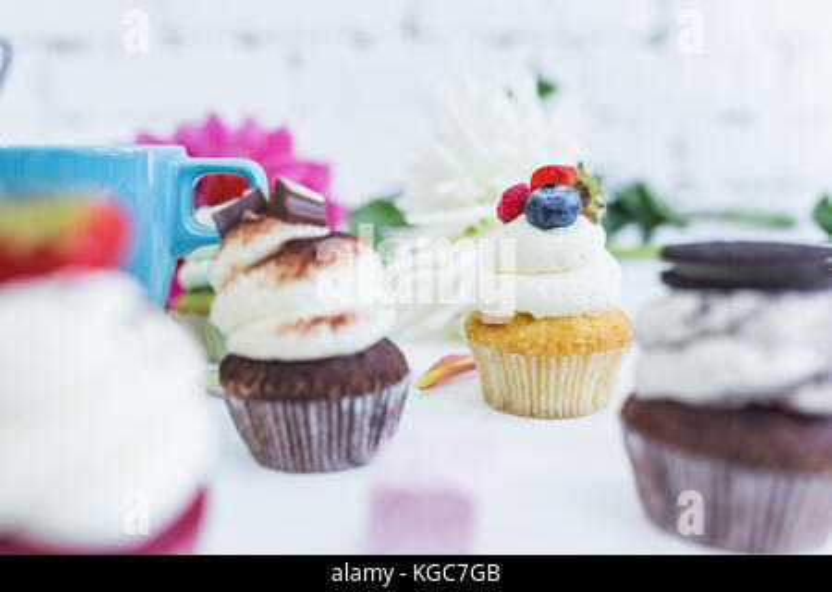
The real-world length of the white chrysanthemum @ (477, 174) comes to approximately fourteen centimetres.
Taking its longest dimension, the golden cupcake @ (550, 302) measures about ten centimetres.
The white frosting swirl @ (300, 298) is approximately six centimetres in width.
